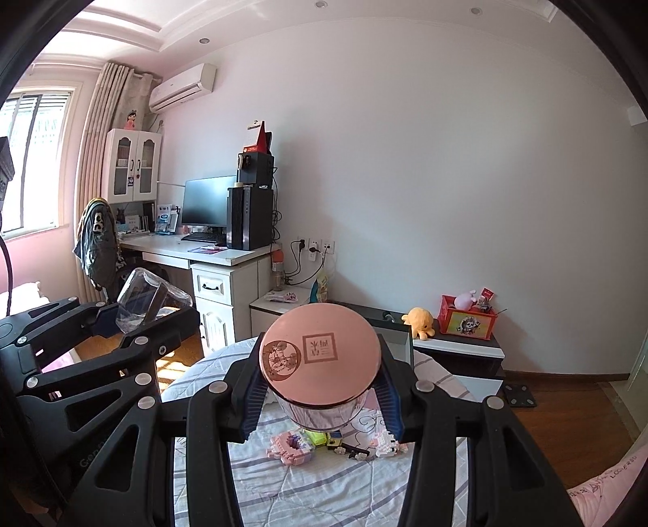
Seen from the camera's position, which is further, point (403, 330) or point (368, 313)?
point (368, 313)

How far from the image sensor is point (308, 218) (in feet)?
5.11

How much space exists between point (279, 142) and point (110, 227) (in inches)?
51.12

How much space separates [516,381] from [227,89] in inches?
125.43

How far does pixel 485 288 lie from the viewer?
1.29 metres

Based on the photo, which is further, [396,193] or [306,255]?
[306,255]

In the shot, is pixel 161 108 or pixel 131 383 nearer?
pixel 131 383

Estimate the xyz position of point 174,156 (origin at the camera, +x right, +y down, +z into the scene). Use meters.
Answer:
(-1.330, -1.121, 1.822)

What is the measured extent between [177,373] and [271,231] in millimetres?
1096

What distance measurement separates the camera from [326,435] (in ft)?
0.94

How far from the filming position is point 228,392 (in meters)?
0.07

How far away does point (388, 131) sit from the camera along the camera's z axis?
4.191 feet

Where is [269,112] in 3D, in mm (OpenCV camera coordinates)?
(-349, -1169, 1468)

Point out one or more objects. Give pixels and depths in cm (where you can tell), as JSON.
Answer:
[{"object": "yellow plush", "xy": [421, 320], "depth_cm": 119.1}, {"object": "white desk", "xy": [211, 253], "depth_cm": 128.2}, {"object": "window", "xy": [35, 158]}, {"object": "red box", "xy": [468, 322], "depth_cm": 118.3}, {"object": "dark monitor", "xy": [207, 203], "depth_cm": 160.1}]

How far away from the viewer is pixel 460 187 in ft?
4.01

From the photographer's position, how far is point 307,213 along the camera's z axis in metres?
1.55

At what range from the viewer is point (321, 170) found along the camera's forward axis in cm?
146.0

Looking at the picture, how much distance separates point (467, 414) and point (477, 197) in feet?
5.03
